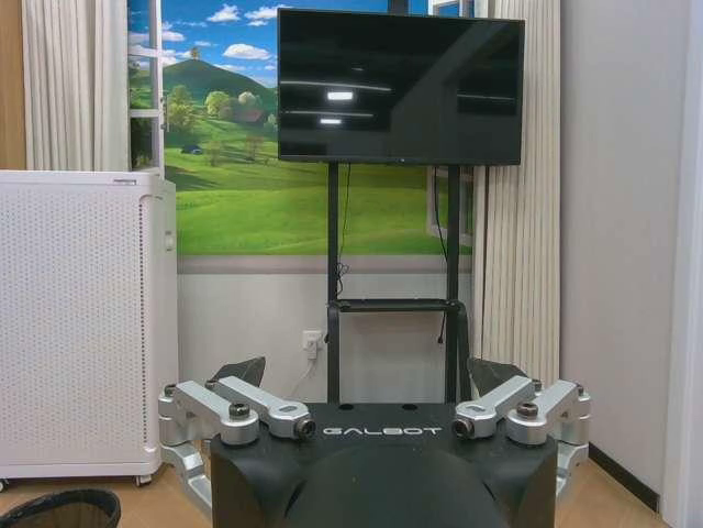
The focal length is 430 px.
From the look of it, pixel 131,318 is 1.39 meters from the camera.
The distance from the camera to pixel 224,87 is 1.85 meters.
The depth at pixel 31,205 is 1.35 meters.
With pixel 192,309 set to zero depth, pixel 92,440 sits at -0.50 meters.
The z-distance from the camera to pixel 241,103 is 1.86 meters.
